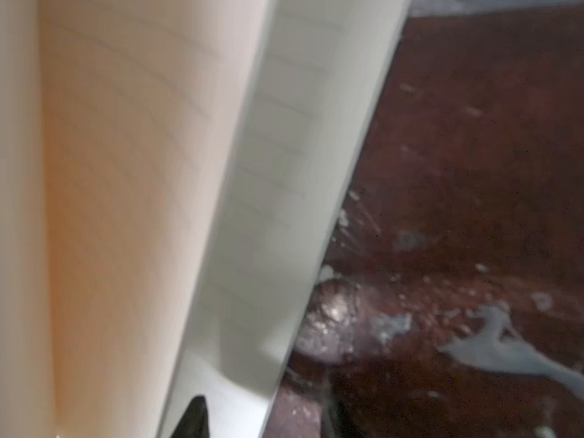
Measured in 3D, the distance from the surface at <583, 383> to the surface at <337, 158> is 6 centimetres.
Between the surface at <534, 158> and the surface at <351, 300>, the one that lies farther from the camera is the surface at <351, 300>.
The estimated depth of the surface at <302, 122> from the camera is 8 centimetres.
